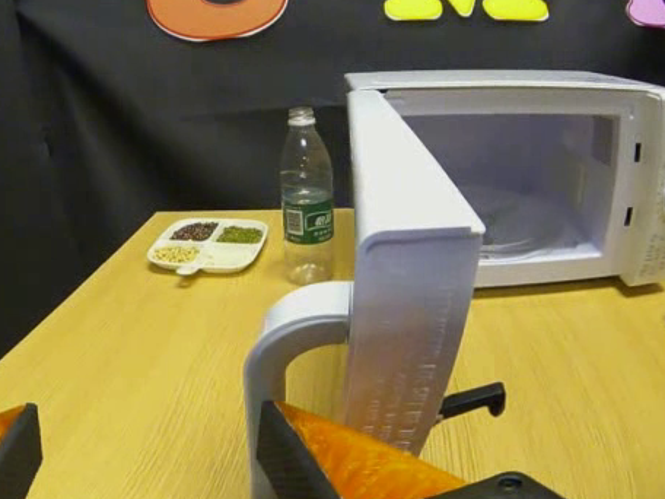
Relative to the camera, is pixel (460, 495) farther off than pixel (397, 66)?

No

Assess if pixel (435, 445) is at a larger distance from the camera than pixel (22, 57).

No

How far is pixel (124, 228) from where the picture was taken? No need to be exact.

83 centimeters

